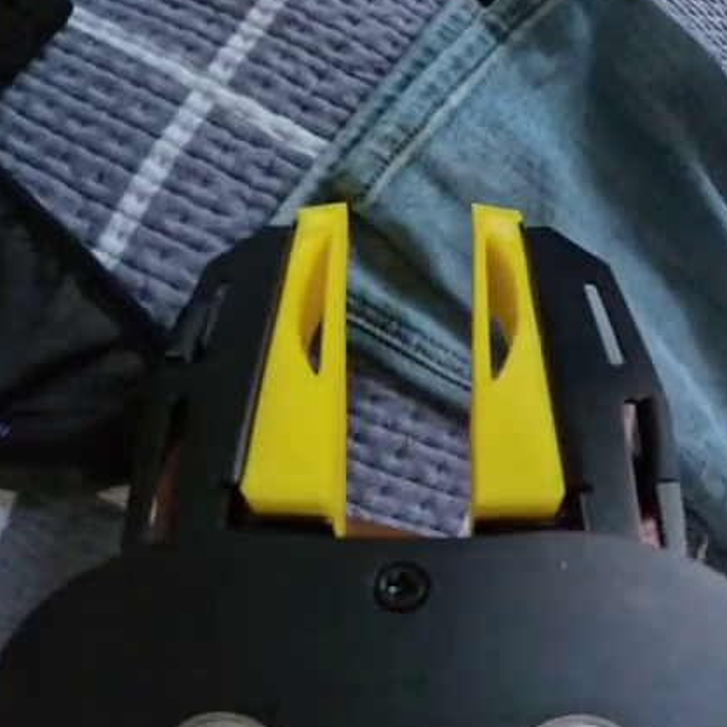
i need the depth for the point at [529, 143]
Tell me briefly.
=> Along the camera's viewing axis, the point at [529, 143] is 199 mm out.
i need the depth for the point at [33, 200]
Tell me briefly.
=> Along the camera's viewing axis, the point at [33, 200] is 150 mm out.
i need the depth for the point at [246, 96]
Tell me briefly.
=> Along the camera's viewing axis, the point at [246, 96] is 170 mm out.
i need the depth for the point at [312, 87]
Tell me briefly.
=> Along the camera's viewing axis, the point at [312, 87] is 176 mm out.
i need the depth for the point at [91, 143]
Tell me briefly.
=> Along the camera's viewing axis, the point at [91, 143] is 157 mm out.
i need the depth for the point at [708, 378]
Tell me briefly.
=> Along the camera's viewing axis, the point at [708, 378] is 243 mm out.
